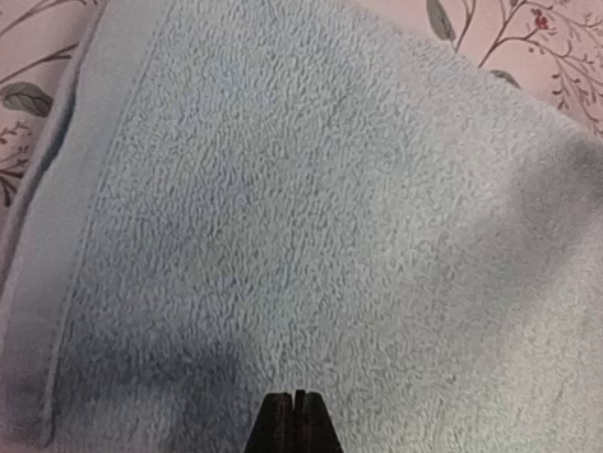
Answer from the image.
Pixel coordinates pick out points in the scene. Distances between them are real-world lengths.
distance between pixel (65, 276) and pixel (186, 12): 74 millimetres
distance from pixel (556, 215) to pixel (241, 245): 117 millimetres
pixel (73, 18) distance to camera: 119 millimetres
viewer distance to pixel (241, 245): 99 millimetres
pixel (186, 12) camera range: 104 millimetres
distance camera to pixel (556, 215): 143 millimetres
